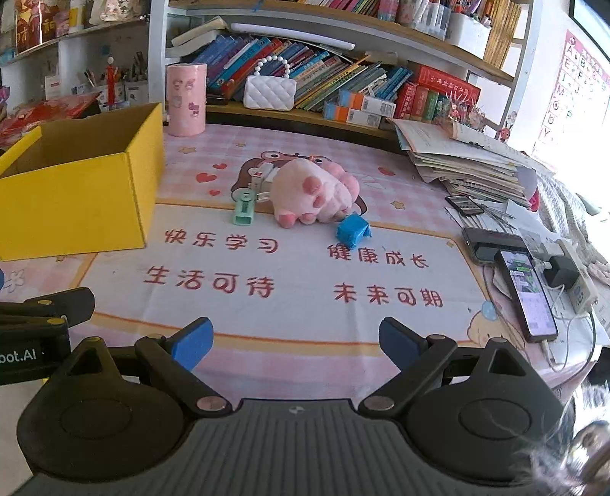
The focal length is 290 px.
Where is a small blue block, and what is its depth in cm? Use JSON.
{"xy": [352, 228], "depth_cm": 35.1}
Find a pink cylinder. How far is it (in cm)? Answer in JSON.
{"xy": [187, 99], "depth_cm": 51.3}
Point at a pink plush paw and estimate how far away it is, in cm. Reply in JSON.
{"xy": [316, 194], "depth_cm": 33.3}
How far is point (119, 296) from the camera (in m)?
0.249
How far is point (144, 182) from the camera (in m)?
0.300
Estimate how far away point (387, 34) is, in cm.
57.2
